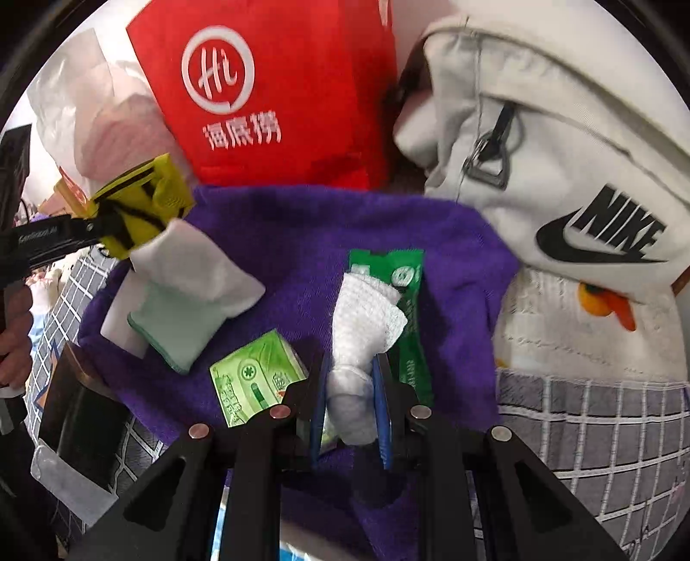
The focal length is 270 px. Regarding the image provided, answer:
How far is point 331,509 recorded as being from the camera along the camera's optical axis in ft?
0.317

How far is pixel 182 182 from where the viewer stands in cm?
17.1

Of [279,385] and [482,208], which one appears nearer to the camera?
[279,385]

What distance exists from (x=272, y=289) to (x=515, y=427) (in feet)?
0.636

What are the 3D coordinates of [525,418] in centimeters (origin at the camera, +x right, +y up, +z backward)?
(10.6, -7.6, -12.3)

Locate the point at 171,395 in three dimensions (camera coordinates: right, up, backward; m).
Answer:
(-0.134, -0.076, -0.155)

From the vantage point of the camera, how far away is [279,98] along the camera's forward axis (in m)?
0.153

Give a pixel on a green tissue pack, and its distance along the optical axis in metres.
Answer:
(255, 376), 0.135 metres

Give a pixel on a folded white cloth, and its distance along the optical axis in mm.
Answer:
(199, 268), 155 mm

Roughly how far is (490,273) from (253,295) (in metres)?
0.159

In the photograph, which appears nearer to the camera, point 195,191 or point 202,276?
point 202,276

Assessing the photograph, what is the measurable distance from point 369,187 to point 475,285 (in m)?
0.122

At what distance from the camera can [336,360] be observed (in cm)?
11.7

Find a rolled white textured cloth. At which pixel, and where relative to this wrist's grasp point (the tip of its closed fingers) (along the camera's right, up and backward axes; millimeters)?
(362,328), offset (5, 20, 4)

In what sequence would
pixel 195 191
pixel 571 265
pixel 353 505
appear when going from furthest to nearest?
pixel 195 191 → pixel 571 265 → pixel 353 505

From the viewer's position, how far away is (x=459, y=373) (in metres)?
0.129

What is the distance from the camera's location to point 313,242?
21.6cm

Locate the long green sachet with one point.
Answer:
(406, 311)

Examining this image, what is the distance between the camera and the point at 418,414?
0.246ft

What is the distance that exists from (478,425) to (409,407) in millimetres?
57

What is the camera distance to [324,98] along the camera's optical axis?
0.487 ft
